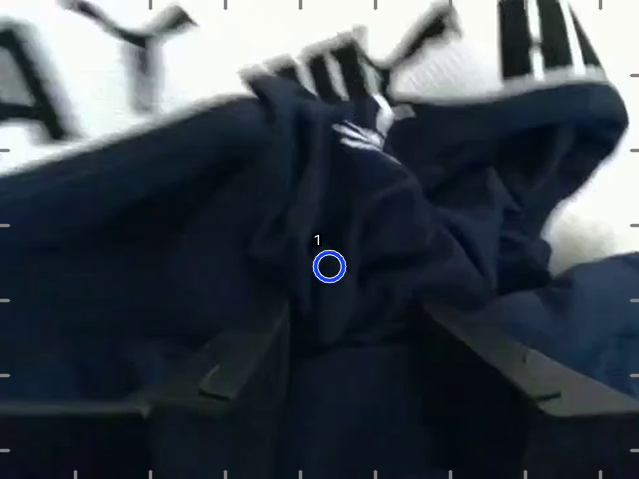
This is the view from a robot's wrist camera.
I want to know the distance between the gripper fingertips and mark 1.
1.9 cm
